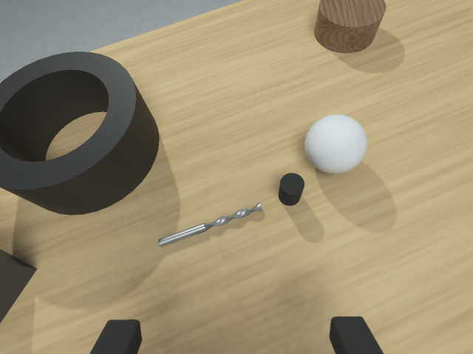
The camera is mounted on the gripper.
axial distance tip to the ball - 7 cm
L/R of the ball w.r.t. gripper - right
required vertical end effector shift to the drill bit, wrist frame - 1 cm up
three-part fingertip move to the cap - 4 cm right / 4 cm up / 7 cm forward
Cam view up-or-down from the gripper axis for the roll of tape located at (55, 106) - up
side shift to align with the roll of tape - 14 cm left
TCP approach offset of the roll of tape - 14 cm
the drill bit left or right of hand - left
